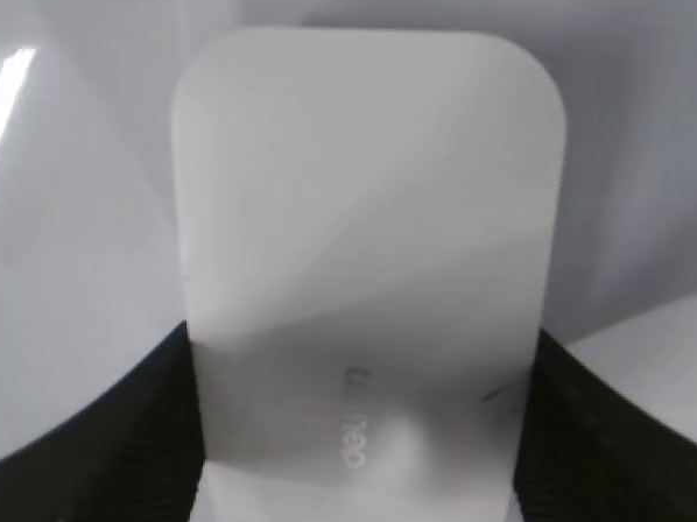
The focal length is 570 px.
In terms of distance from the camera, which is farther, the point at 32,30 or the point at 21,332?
the point at 21,332

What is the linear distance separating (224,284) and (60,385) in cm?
9.6

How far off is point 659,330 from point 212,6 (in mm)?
114

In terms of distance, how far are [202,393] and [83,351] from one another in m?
0.070

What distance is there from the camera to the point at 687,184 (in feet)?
0.356

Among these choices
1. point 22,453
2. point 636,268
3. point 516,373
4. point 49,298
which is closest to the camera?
point 22,453

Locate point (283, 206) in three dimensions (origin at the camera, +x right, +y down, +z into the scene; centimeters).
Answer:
(-1.0, -0.9, 9.2)

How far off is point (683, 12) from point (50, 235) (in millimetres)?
144

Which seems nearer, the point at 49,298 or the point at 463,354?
the point at 463,354

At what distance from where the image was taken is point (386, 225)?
9.2 cm

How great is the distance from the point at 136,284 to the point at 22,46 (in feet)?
0.194

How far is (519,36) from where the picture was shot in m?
0.102

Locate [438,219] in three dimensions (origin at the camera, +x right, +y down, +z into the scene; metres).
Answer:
(0.014, -0.007, 0.090)

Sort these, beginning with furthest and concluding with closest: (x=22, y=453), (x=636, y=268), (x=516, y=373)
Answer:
(x=636, y=268) > (x=516, y=373) > (x=22, y=453)

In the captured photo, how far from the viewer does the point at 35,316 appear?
6.16 inches

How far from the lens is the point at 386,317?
0.098 meters

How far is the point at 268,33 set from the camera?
3.26 inches

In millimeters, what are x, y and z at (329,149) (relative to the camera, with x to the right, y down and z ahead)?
(-3, -17, 88)

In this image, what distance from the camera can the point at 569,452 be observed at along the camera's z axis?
0.266 feet

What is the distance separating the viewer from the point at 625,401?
0.085 meters

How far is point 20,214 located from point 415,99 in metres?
0.108

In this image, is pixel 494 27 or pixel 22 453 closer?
pixel 22 453

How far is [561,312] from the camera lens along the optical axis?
12.7 cm
